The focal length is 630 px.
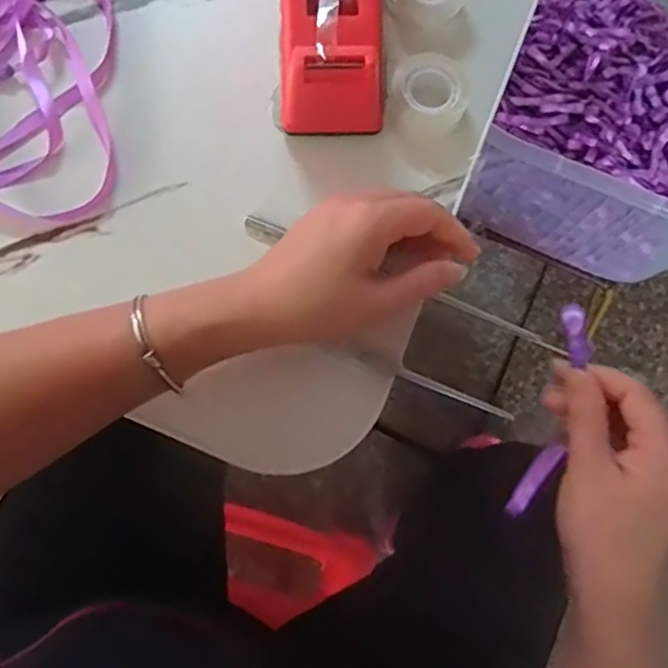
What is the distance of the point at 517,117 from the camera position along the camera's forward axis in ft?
2.511

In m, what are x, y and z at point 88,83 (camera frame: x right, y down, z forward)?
(-0.153, -0.156, 0.376)

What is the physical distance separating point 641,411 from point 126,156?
0.321 m

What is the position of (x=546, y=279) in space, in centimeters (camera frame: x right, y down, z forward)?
(38.7, -10.1, 114.5)

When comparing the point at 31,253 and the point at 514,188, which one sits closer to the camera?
the point at 31,253

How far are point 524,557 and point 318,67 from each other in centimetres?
36.7

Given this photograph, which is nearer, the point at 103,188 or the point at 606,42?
the point at 103,188

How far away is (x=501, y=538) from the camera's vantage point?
485mm

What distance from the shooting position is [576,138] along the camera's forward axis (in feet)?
2.471

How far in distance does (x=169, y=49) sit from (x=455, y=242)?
22.8cm

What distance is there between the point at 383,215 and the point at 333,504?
809 millimetres

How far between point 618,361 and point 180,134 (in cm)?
96.3

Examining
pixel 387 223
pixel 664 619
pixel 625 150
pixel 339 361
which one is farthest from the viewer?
pixel 664 619

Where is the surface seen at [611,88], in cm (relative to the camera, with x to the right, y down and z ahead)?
(35.6, -31.4, 78.1)

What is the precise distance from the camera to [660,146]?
75.8cm

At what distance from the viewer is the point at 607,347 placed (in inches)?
44.56

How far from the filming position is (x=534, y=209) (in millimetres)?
760

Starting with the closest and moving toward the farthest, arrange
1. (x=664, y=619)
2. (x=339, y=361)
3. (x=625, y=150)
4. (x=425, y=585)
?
(x=339, y=361), (x=425, y=585), (x=625, y=150), (x=664, y=619)

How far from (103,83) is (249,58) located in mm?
93

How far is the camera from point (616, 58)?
2.631 feet

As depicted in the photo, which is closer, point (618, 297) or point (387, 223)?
point (387, 223)

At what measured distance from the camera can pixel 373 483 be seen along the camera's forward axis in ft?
3.428

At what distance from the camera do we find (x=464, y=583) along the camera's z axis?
0.484 meters
